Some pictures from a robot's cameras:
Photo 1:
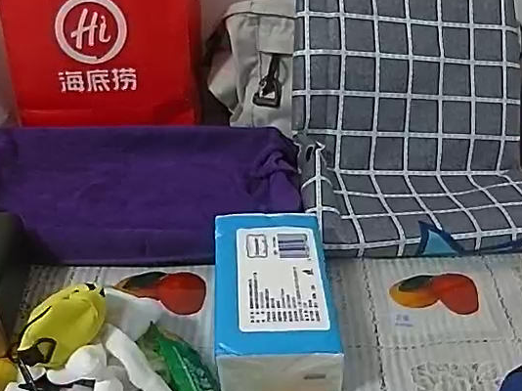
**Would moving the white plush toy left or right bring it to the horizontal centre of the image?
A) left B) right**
B

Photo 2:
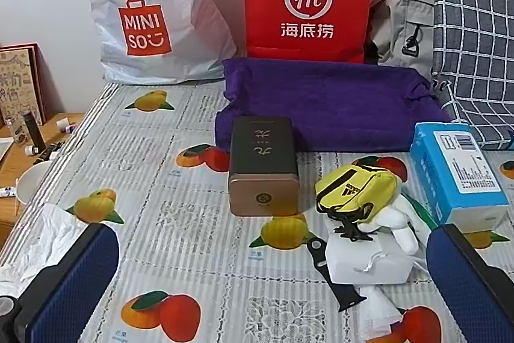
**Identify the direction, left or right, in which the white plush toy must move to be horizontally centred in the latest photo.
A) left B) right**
A

